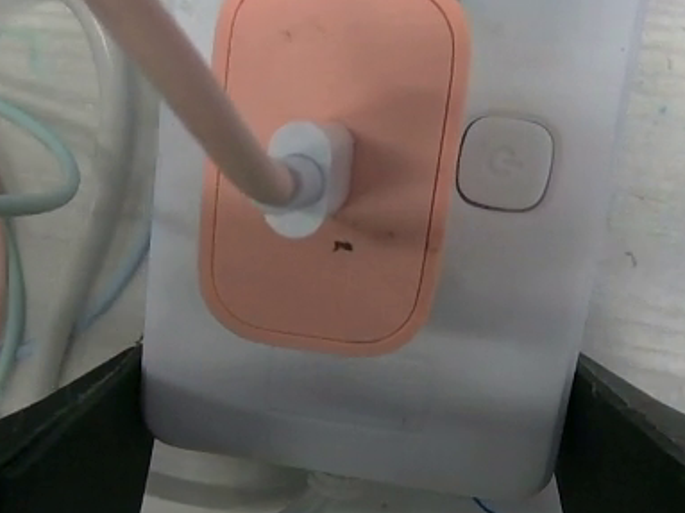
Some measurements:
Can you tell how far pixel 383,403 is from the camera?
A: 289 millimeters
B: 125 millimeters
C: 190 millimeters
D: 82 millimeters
B
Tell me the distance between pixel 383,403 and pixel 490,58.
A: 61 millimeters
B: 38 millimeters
A
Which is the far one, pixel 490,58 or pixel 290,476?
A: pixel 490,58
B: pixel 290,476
B
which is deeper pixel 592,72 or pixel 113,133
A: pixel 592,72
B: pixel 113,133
B
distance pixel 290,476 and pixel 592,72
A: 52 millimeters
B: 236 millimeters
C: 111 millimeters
C
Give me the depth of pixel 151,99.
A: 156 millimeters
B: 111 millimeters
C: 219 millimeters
A
